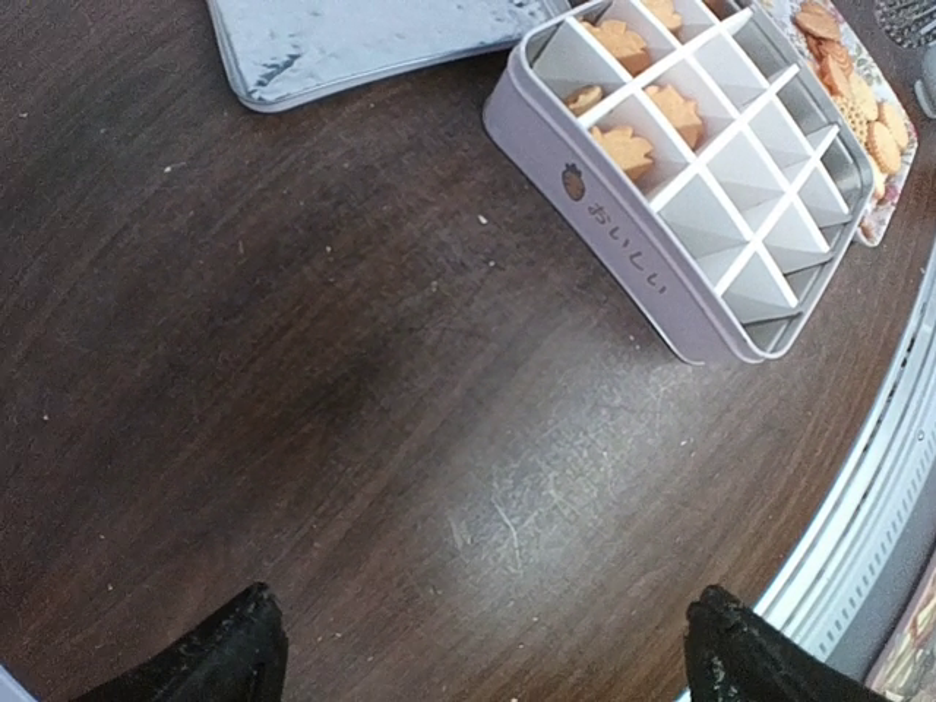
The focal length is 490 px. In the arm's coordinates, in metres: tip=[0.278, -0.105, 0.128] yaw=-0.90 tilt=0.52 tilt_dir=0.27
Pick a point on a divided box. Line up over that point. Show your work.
Divided box: at (726, 242)
Where the gripper would land: (425, 499)
Offset right in the image: about 0.136 m
Offset up in the image: about 0.119 m
Image right, in the arm's axes = (cos(yaw), sin(yaw)) = (cos(-0.90), sin(-0.90)) = (0.622, -0.783)
Image up, in the arm's axes = (-sin(yaw), cos(yaw)) = (0.783, 0.622)
Move = offset right * image right + offset up * image up = 0.136 * (0.622, -0.783) + 0.119 * (0.783, 0.622) = (0.178, -0.032) m
Goal = tip + move = (0.278, -0.105) + (0.178, -0.032) = (0.456, -0.137) m
Distance to move = sqrt(0.178^2 + (-0.032)^2) = 0.181 m
Lined up to begin with (within 0.02 m)? 0.181 >= 0.02, so no
